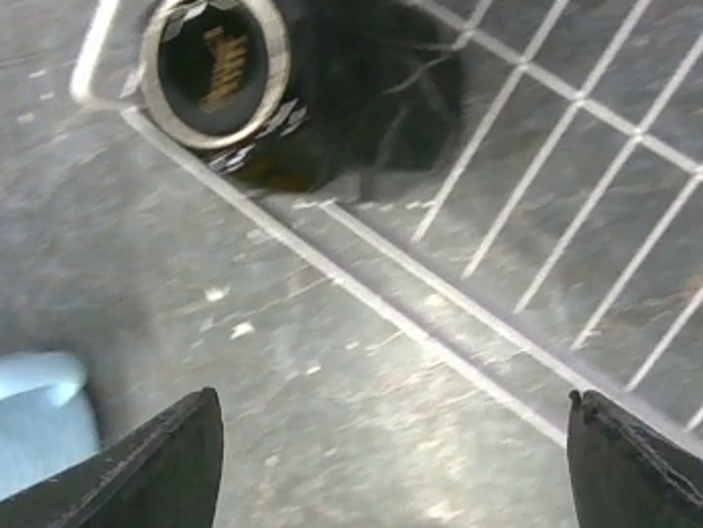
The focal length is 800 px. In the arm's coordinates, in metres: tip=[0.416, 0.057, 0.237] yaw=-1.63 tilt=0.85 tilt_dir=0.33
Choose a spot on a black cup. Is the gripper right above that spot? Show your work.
Black cup: pixel (287, 72)
Where the gripper would land: (595, 310)
Error right in the picture ≈ -0.057 m
Error up in the picture ≈ 0.078 m
Picture right, in the arm's axes = (cos(yaw), sin(yaw)) = (cos(-1.63), sin(-1.63)) = (-0.059, -0.998)
Picture up, in the arm's axes = (-sin(yaw), cos(yaw)) = (0.998, -0.059)
Move = error right * picture right + error up * picture up = -0.057 * (-0.059, -0.998) + 0.078 * (0.998, -0.059) = (0.081, 0.052) m
Goal = tip + move = (0.416, 0.057) + (0.081, 0.052) = (0.497, 0.109) m
Length of the move = sqrt(0.081^2 + 0.052^2) = 0.096 m
Lined up (within 0.02 m)? 0.096 >= 0.02, so no
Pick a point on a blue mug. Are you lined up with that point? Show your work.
Blue mug: pixel (7, 423)
Where the gripper would land: (595, 310)
Error right in the picture ≈ -0.285 m
Error up in the picture ≈ -0.063 m
Picture right, in the arm's axes = (cos(yaw), sin(yaw)) = (cos(-1.63), sin(-1.63)) = (-0.059, -0.998)
Picture up, in the arm's axes = (-sin(yaw), cos(yaw)) = (0.998, -0.059)
Move = error right * picture right + error up * picture up = -0.285 * (-0.059, -0.998) + (-0.063) * (0.998, -0.059) = (-0.046, 0.288) m
Goal = tip + move = (0.416, 0.057) + (-0.046, 0.288) = (0.370, 0.345) m
Length of the move = sqrt((-0.046)^2 + 0.288^2) = 0.292 m
Lined up (within 0.02 m)? 0.292 >= 0.02, so no
